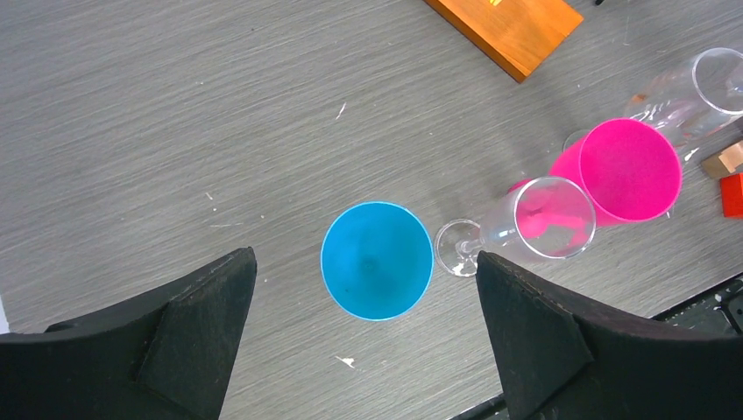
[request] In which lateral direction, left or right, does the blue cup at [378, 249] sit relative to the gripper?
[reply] right
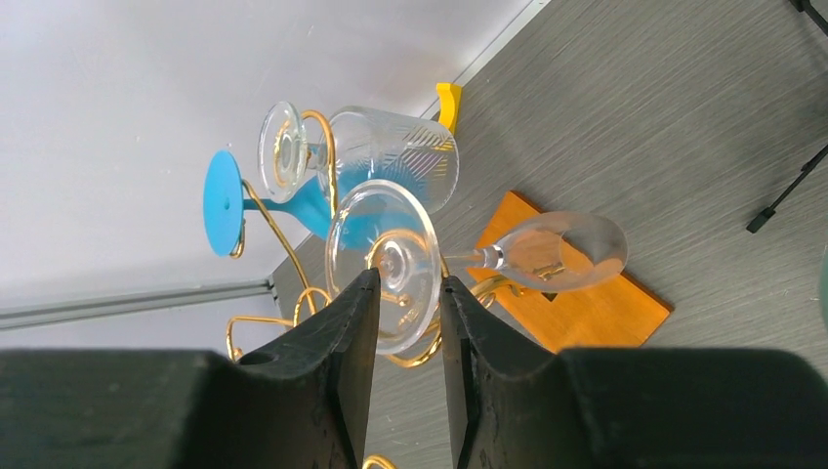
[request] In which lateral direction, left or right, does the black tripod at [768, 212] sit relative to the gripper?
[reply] right
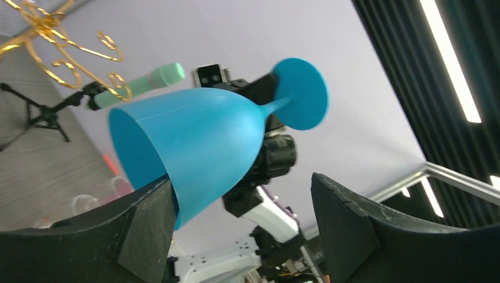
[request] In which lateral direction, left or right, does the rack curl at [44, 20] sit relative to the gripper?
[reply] left
